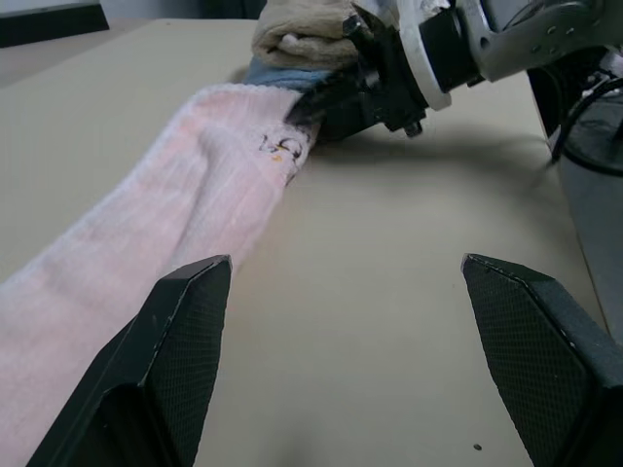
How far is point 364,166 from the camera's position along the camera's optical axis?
0.916 ft

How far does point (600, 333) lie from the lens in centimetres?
6.3

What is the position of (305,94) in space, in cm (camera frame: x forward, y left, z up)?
(29.2, 0.5, 10.7)

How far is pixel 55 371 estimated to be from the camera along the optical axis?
0.16 meters

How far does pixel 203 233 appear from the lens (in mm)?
210

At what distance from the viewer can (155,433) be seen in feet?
0.20

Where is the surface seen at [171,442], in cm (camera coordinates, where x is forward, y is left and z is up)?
(6.3, 2.3, -3.4)

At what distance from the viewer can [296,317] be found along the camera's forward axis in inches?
7.23

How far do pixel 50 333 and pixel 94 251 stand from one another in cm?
5.6

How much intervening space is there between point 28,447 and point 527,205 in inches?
11.01

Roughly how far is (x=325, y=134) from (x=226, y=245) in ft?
0.45

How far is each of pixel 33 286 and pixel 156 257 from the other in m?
0.06

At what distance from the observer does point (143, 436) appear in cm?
6.1

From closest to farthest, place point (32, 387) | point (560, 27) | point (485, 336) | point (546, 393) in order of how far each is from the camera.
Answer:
point (546, 393) < point (485, 336) < point (32, 387) < point (560, 27)

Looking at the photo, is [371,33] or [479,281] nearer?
[479,281]

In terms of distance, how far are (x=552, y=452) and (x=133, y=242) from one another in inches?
8.64

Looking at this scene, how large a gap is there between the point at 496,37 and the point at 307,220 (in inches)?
6.02

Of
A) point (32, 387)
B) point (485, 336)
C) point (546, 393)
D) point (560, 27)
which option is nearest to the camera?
point (546, 393)

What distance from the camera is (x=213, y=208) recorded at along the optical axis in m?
0.22

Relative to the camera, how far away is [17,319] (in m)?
0.19

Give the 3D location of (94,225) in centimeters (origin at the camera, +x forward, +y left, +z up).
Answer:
(24.0, 13.6, 0.6)

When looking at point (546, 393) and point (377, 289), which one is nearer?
point (546, 393)
